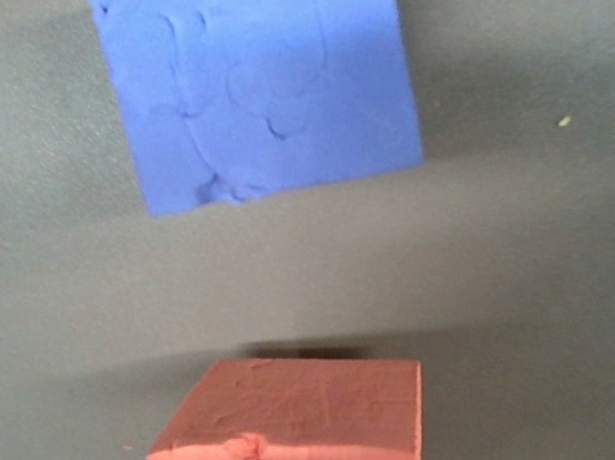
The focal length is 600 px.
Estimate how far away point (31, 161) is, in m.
0.184
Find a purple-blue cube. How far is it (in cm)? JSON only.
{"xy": [246, 62], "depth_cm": 11.8}
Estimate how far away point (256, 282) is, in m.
0.195
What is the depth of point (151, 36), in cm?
11.5
